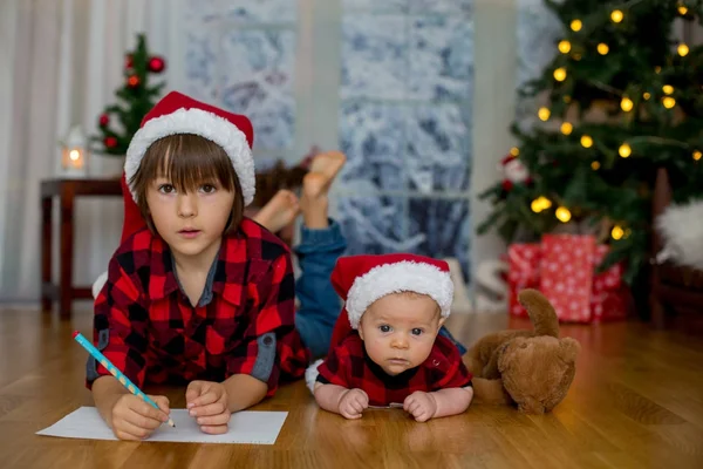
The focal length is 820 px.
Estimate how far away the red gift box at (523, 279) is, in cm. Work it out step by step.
Edge pixels: (524, 242), (523, 317)
Physical size ≈ 31.2 cm
Size in pixels = √((524 - 523)² + (317 - 242)²) = 75 px
Depth = focal length × physical size / size in pixels = 820 × 31.2 / 75 = 341.1 cm
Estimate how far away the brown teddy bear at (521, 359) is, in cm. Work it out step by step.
Edge pixels: (554, 308), (475, 396)
Physical size ≈ 21.7 cm
Size in pixels = √((554 - 475)² + (396 - 308)²) = 118 px
Depth = focal length × physical size / size in pixels = 820 × 21.7 / 118 = 150.8 cm
